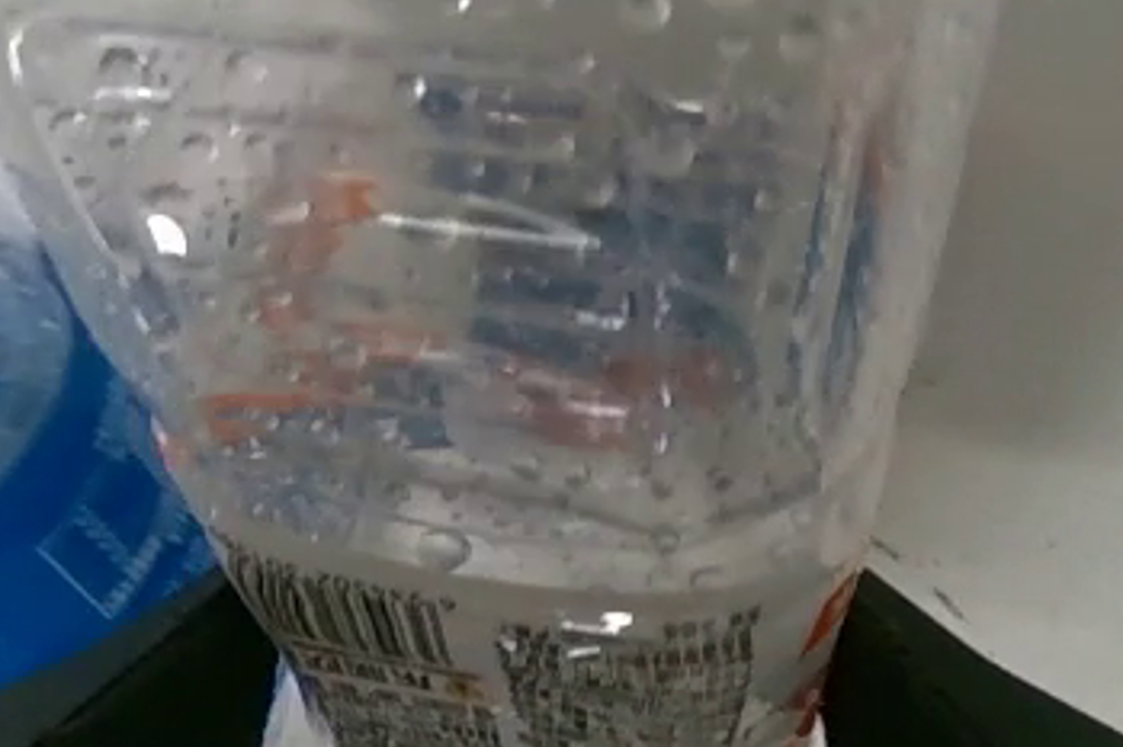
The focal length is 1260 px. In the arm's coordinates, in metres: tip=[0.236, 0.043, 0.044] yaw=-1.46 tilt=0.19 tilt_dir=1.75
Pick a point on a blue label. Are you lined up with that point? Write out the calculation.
Blue label: at (81, 540)
Spot straight below the gripper: (607, 353)
Gap right in the image ≈ -0.053 m
Gap up in the image ≈ 0.005 m, ignoring height (the point only appears below the landing spot because of the viewpoint)
Image right, in the arm's axes = (cos(yaw), sin(yaw)) = (cos(-1.46), sin(-1.46)) = (0.111, -0.994)
Image up, in the arm's axes = (-sin(yaw), cos(yaw)) = (0.994, 0.111)
Move = gap right × image right + gap up × image up = -0.053 × (0.111, -0.994) + 0.005 × (0.994, 0.111) = (-0.001, 0.053) m
Target = tip + move = (0.236, 0.043) + (-0.001, 0.053) = (0.235, 0.096) m
Distance to move = √((-0.001)² + 0.053²) = 0.053 m
Lined up (within 0.02 m)? 0.053 ≥ 0.02, so no
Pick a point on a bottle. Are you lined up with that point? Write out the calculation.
Bottle: at (466, 43)
Spot straight below the gripper: (607, 353)
Gap right in the image ≈ -0.009 m
Gap up in the image ≈ 0.061 m
Image right, in the arm's axes = (cos(yaw), sin(yaw)) = (cos(-1.46), sin(-1.46)) = (0.111, -0.994)
Image up, in the arm's axes = (-sin(yaw), cos(yaw)) = (0.994, 0.111)
Move = gap right × image right + gap up × image up = -0.009 × (0.111, -0.994) + 0.061 × (0.994, 0.111) = (0.060, 0.016) m
Target = tip + move = (0.236, 0.043) + (0.060, 0.016) = (0.296, 0.059) m
Distance to move = √(0.060² + 0.016²) = 0.062 m
Lined up (within 0.02 m)? 0.062 ≥ 0.02, so no
